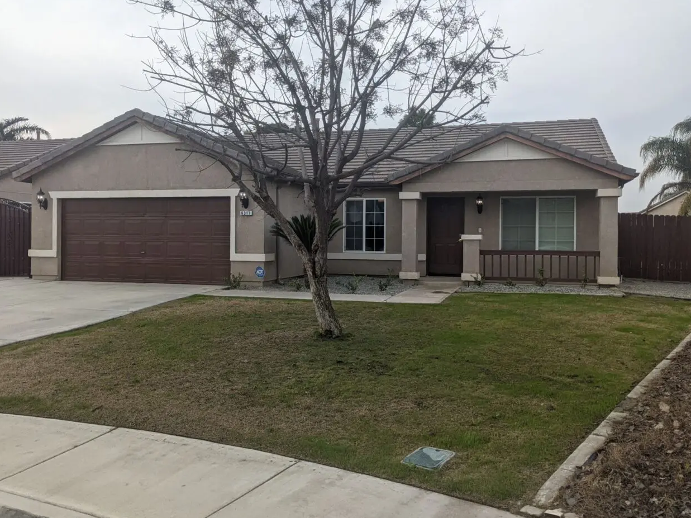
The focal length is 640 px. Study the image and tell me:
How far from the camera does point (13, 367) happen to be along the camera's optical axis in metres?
7.71

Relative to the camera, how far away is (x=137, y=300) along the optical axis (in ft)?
42.5

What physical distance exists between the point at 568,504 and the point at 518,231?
43.8 ft

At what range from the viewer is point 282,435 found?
5.47m

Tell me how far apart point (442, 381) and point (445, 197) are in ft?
36.4

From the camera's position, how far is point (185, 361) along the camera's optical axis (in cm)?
793

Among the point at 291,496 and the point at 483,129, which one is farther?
the point at 483,129

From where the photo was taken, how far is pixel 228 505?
420 centimetres

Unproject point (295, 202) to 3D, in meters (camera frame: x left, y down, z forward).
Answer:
(1.35, -1.52, 17.25)

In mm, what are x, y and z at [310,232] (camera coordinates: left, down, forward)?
(799, -609, 14552)

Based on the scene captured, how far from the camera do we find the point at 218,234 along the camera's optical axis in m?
15.9

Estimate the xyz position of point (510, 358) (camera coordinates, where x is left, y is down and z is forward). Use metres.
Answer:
(-2.01, 1.21, 7.97)

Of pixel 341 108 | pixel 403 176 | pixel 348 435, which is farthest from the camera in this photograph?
pixel 403 176

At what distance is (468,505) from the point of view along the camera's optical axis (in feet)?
13.6

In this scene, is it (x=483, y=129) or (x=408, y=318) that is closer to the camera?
(x=408, y=318)

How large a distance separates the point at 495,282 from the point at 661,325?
5727mm

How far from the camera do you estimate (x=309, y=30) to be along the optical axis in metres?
8.53

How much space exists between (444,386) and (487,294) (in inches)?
293

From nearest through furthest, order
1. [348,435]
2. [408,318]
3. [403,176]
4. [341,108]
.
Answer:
1. [348,435]
2. [341,108]
3. [408,318]
4. [403,176]

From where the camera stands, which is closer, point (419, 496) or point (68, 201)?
point (419, 496)

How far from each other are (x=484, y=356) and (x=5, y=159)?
23.9 meters

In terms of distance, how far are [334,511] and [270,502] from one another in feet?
1.44

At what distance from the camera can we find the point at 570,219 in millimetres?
16504
